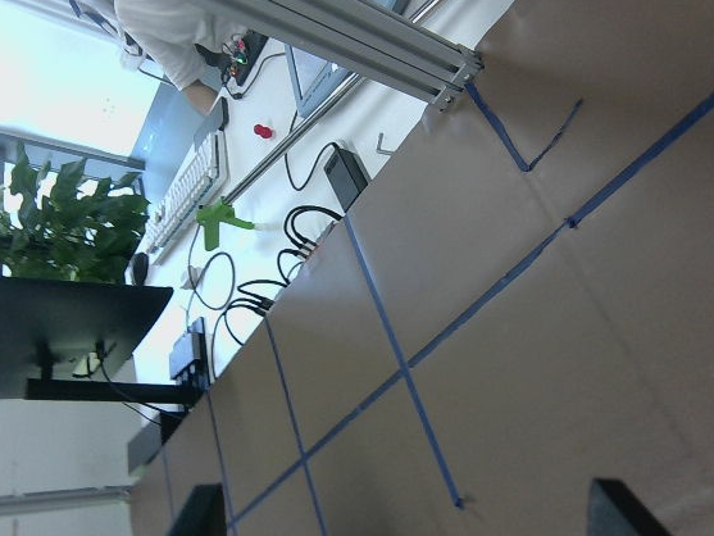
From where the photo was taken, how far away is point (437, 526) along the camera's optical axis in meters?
0.604

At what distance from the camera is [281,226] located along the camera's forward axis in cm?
108.5

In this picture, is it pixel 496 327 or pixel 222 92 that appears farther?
pixel 222 92

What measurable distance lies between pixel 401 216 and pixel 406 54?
7.49 inches

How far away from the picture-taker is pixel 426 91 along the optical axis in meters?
0.637

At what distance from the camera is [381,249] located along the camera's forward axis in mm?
730

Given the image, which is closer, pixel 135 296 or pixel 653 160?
pixel 653 160

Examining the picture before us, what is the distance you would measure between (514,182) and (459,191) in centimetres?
7.3

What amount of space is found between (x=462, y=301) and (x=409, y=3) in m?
0.482

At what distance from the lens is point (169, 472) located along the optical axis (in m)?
1.171

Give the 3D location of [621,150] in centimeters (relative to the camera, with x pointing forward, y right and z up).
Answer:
(49.8, 22.0, 9.8)

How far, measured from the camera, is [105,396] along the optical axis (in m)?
1.184

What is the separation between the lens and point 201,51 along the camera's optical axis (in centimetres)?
160.8

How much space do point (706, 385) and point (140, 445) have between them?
1.209 meters

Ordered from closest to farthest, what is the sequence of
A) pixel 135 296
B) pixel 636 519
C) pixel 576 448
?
pixel 636 519 < pixel 576 448 < pixel 135 296

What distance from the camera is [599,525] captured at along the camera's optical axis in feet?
0.448

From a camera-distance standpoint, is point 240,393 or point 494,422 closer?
point 494,422

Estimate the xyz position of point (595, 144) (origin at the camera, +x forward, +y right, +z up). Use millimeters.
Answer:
(519, 207, 107)

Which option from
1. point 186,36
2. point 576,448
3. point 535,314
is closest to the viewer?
point 576,448

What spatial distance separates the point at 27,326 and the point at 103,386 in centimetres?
21.5

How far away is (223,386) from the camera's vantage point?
3.374 feet

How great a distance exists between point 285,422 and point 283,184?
44.2 centimetres

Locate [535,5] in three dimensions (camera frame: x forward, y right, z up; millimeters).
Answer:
(589, 175, 257)
